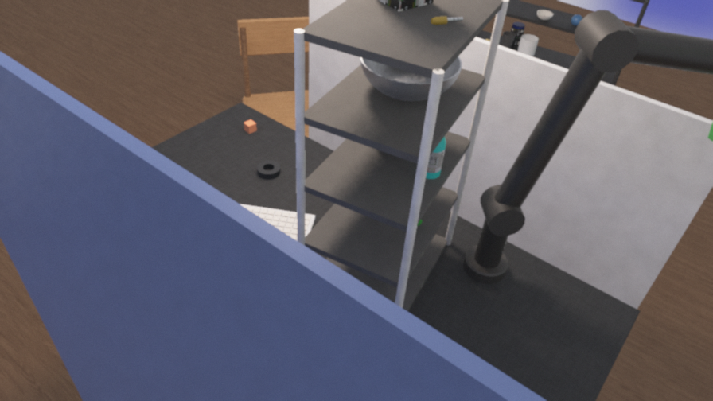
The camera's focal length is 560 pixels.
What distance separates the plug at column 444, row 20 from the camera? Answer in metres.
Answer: About 0.90 m.
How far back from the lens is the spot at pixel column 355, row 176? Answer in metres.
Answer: About 1.09 m from the camera.
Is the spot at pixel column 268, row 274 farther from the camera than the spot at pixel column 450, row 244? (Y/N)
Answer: N.
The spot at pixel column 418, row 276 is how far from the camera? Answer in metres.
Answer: Estimated at 1.31 m.
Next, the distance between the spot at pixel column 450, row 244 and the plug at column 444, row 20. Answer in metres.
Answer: My estimate is 0.66 m.
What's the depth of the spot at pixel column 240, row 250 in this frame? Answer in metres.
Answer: The depth is 0.60 m.
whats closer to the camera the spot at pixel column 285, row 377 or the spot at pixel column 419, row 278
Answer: The spot at pixel column 285, row 377 is nearer.
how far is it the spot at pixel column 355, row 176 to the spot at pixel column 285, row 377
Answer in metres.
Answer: Best guess: 0.48 m.
